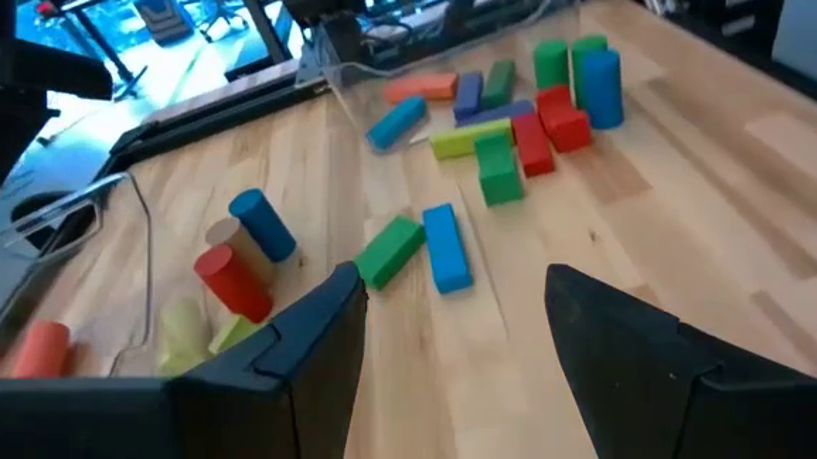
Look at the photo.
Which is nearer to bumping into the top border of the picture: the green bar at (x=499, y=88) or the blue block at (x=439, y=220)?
the green bar
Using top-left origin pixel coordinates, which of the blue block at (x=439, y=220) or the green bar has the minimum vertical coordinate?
the green bar
